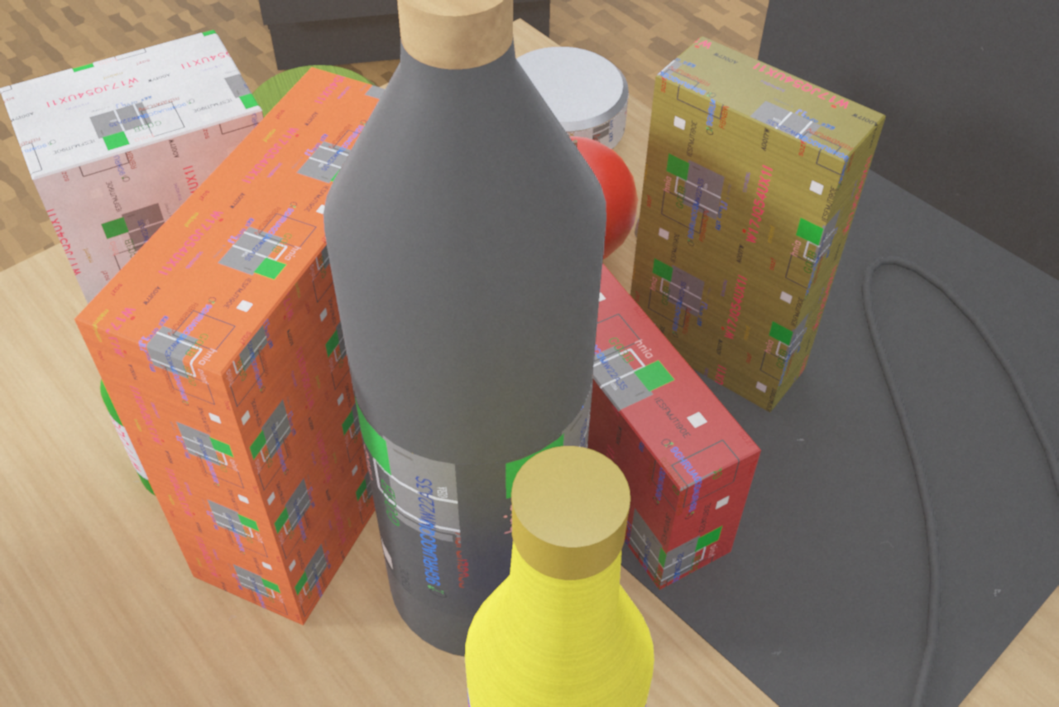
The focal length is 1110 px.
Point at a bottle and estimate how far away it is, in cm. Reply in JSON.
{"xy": [462, 302], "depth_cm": 31.8}
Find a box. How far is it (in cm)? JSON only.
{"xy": [247, 360], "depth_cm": 37.9}
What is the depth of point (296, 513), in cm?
45.9
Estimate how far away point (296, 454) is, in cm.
44.0
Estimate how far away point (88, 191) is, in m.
0.47
